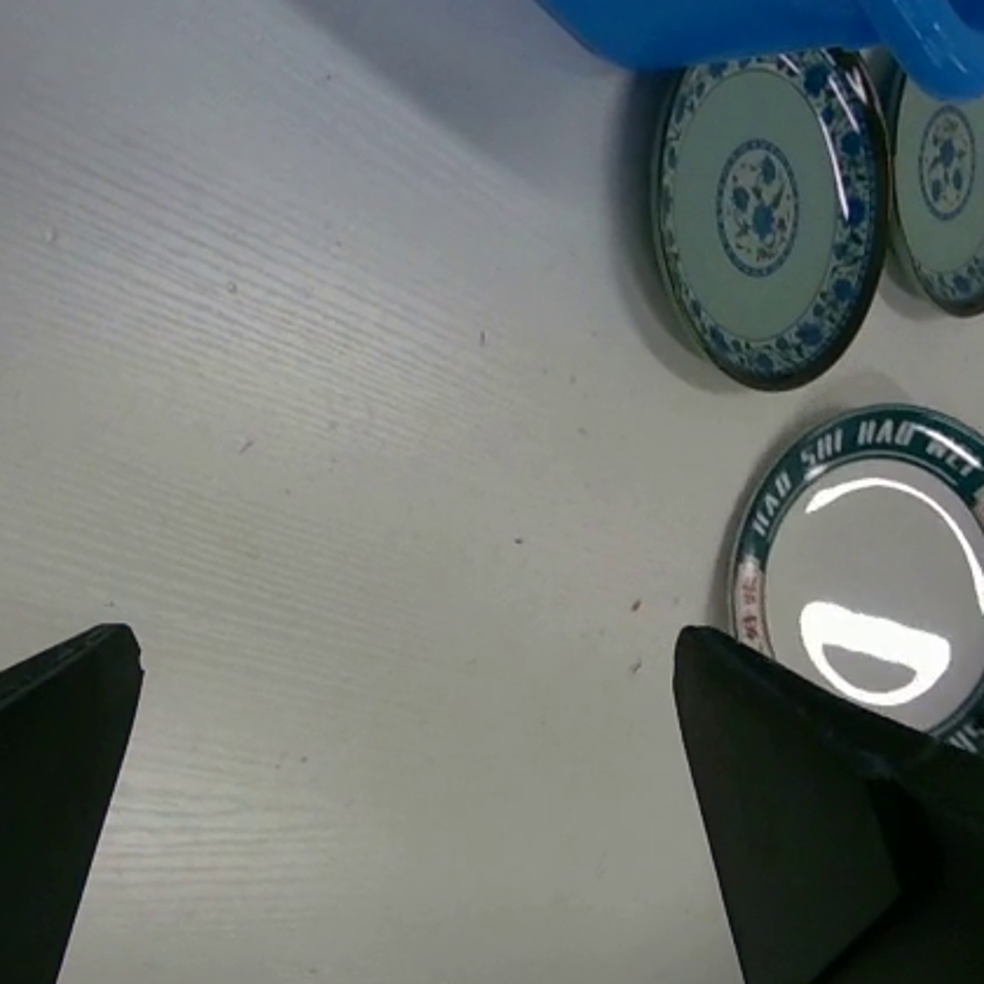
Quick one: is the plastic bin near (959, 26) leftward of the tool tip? no
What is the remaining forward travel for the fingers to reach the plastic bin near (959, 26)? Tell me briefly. Roughly 15.7 cm ahead of the tips.
